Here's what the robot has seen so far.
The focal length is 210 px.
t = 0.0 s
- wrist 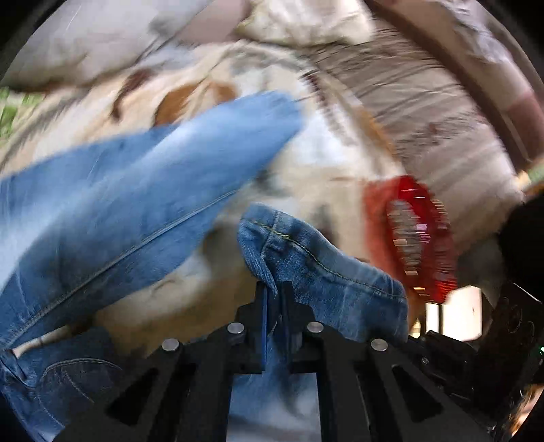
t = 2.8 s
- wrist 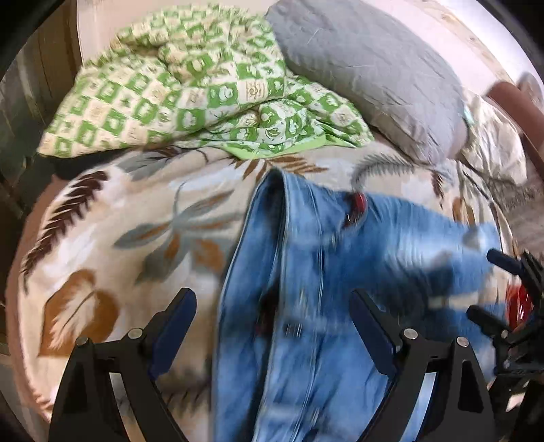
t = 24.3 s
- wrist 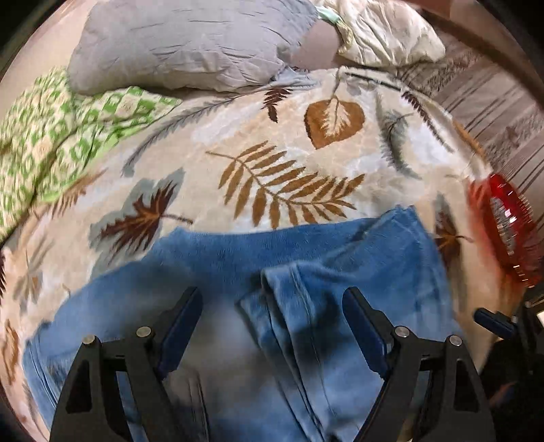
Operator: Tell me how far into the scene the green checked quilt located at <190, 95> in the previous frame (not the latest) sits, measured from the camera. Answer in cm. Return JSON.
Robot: {"answer_cm": 23.8}
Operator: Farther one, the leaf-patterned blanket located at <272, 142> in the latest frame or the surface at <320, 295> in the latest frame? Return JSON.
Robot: {"answer": "leaf-patterned blanket located at <272, 142> in the latest frame"}
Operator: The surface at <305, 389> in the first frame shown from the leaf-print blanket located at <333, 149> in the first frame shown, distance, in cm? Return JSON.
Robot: {"answer_cm": 29.0}
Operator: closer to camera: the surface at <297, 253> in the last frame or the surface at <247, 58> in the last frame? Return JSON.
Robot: {"answer": "surface at <297, 253> in the last frame"}
